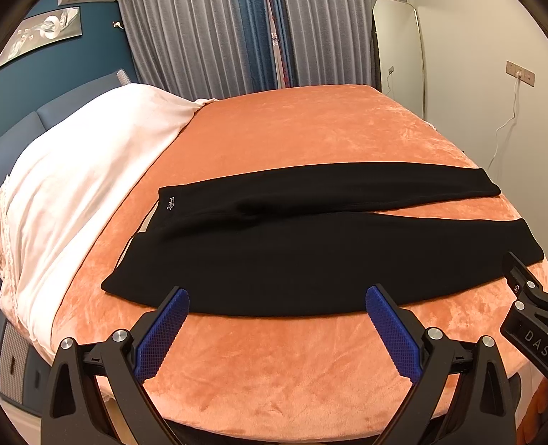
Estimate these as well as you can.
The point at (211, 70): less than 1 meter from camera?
No.
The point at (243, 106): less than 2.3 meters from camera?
Yes.
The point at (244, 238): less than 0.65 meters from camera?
Yes.
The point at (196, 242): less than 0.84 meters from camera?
Yes.
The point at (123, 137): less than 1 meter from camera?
Yes.
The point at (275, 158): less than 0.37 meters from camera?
No.
